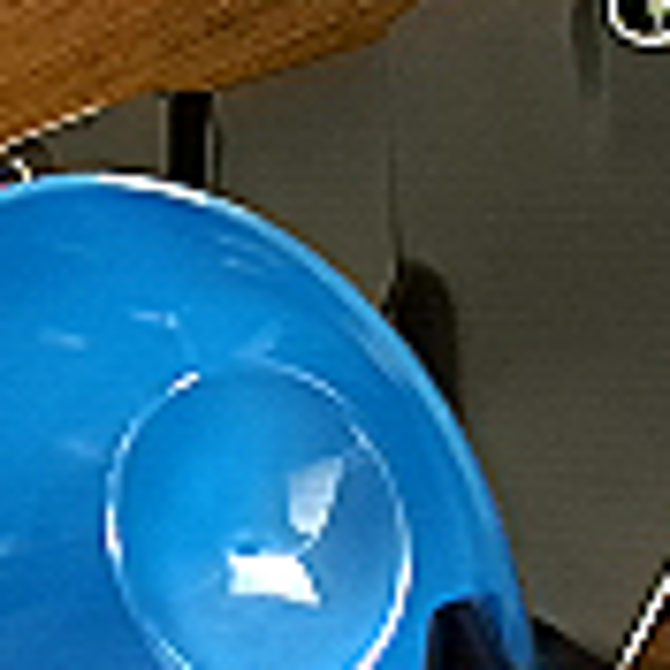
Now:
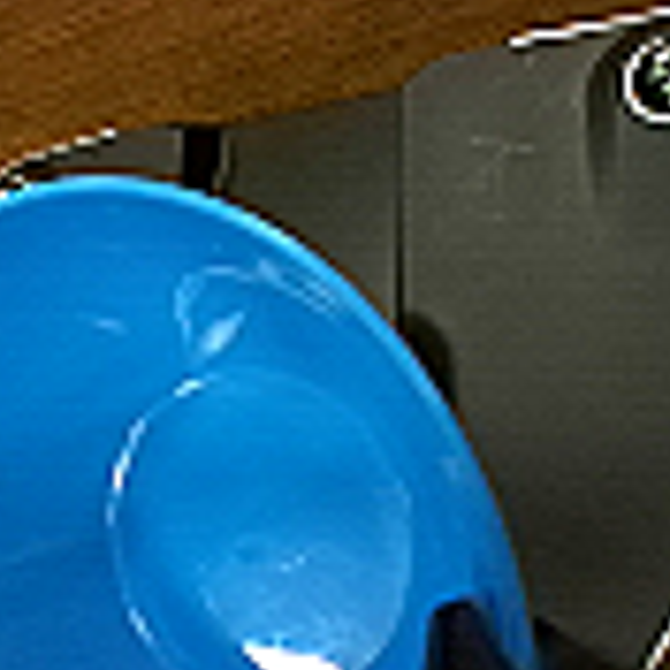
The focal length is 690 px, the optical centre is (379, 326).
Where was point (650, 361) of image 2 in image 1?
[651, 290]
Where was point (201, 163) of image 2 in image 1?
[190, 130]
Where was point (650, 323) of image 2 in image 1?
[649, 252]
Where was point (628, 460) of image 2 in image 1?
[633, 389]
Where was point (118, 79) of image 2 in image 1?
[101, 53]
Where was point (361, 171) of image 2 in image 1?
[351, 124]
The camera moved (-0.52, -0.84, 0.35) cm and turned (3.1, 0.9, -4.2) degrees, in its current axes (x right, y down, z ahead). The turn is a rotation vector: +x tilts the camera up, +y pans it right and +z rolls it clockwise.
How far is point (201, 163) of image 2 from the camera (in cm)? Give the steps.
In image 1: (190, 130)
Lens distortion: small
Corrected for the turn = (190, 130) rotated by (-3.1, -0.9, 4.2) degrees = (194, 156)
Shift in x = 194 - 201 = -7 px, too small to triangulate
Estimated depth ≈ 60.5 cm
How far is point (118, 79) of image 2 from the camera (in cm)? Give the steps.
In image 1: (101, 53)
Lens distortion: small
Corrected for the turn = (101, 53) rotated by (-3.1, -0.9, 4.2) degrees = (113, 74)
Shift in x = 113 - 118 = -5 px, too small to triangulate
Estimated depth ≈ 82.1 cm
